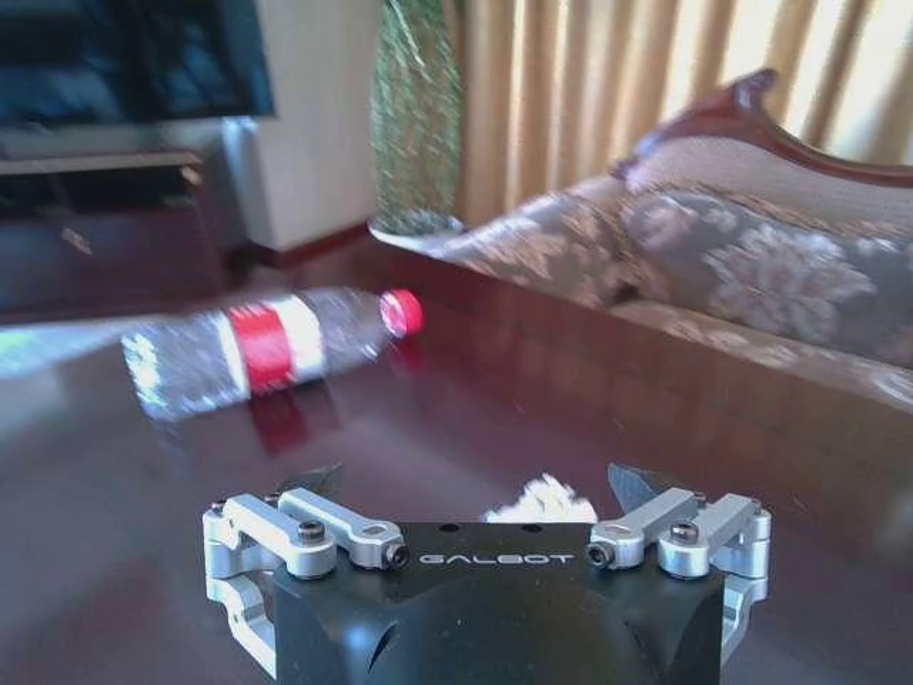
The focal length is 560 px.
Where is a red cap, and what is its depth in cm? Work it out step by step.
Position in the image: (401, 307)
Endpoints: (402, 290), (402, 336)
Apparent size = 336 − 290 = 46 px
Real size ≈ 3.7 cm
Depth = focal length × real size ÷ apparent size = 560 × 3.7 ÷ 46 = 45.0 cm
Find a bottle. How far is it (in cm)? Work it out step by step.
Position in the image: (207, 360)
Endpoints: (264, 302), (287, 386)
Apparent size = √((287 − 264)² + (386 − 302)²) = 87 px
Real size ≈ 6.1 cm
Depth = focal length × real size ÷ apparent size = 560 × 6.1 ÷ 87 = 39.3 cm
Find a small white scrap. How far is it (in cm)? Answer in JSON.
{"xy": [547, 500], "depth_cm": 31.6}
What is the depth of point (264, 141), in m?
2.34
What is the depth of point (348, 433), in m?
0.37
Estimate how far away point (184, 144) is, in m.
2.09
